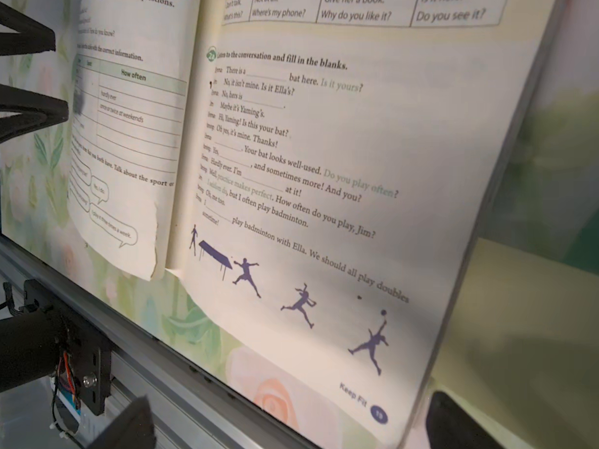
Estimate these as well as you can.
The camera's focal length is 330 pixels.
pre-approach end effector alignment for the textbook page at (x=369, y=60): Right by 35 mm, then up by 81 mm.
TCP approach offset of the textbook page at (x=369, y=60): 80 mm.
